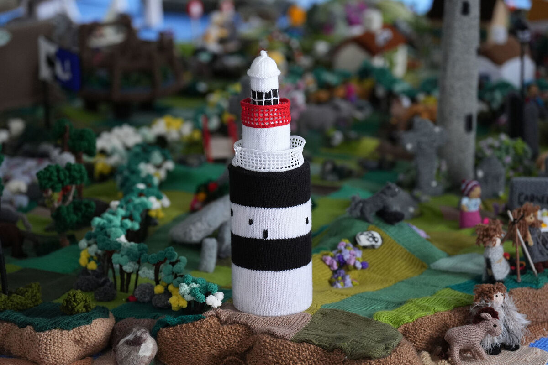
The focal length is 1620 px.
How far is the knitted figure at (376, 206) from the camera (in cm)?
274.0
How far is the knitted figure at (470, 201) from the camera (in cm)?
282.5
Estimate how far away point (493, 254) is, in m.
2.492
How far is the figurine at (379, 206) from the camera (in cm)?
274.0
